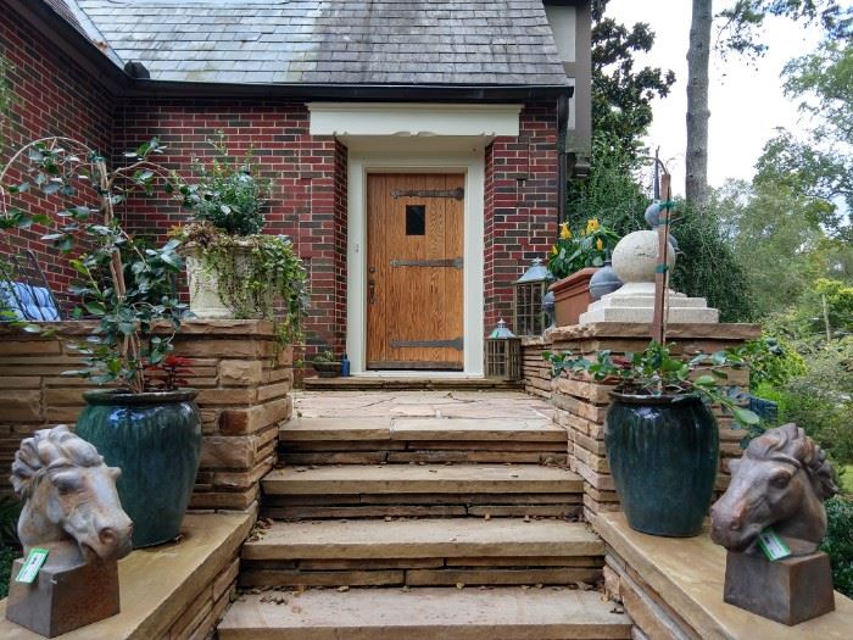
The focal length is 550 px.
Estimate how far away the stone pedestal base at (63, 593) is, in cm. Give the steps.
Endpoints: (7, 599), (120, 599)
Real size ≈ 25.9 cm
Size in the image = 120 - 7 = 113 px
Depth = focal length × real size / size in the image = 550 × 25.9 / 113 = 126.1 cm
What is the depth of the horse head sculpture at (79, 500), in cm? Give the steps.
Endpoints: (62, 424), (62, 541)
Real size ≈ 27.2 cm
Size in the image = 541 - 424 = 117 px
Depth = focal length × real size / size in the image = 550 × 27.2 / 117 = 127.9 cm
